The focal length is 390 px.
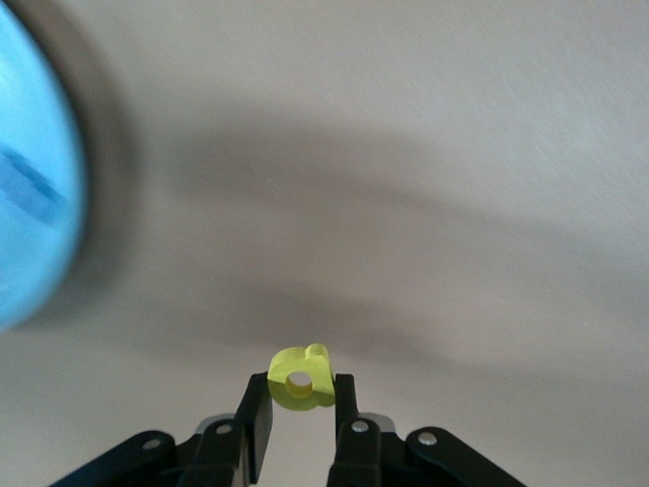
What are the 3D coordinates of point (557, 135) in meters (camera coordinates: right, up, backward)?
(0.098, 0.048, -0.166)

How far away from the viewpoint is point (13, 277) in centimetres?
21.9

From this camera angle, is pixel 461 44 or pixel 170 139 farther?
pixel 170 139

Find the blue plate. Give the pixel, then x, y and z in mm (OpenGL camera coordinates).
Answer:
(30, 245), at (-162, 2, -213)

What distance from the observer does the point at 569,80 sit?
6.27 inches

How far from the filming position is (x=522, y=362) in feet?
0.645

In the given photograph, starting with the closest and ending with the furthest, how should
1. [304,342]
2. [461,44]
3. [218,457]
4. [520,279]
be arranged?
1. [218,457]
2. [461,44]
3. [520,279]
4. [304,342]

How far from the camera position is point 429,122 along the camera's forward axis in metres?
0.171

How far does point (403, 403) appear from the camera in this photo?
0.699 feet

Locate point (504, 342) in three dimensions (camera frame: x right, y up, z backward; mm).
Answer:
(88, -47, -195)

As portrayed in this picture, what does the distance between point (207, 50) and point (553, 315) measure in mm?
203

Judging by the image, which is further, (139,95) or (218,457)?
(139,95)

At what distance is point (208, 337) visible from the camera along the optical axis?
0.219m

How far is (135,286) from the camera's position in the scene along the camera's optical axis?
21.6 centimetres

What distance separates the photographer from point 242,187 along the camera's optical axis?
192mm

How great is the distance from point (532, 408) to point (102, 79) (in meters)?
0.270

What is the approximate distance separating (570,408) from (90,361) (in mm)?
271

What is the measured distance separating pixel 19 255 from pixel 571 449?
31.7 centimetres
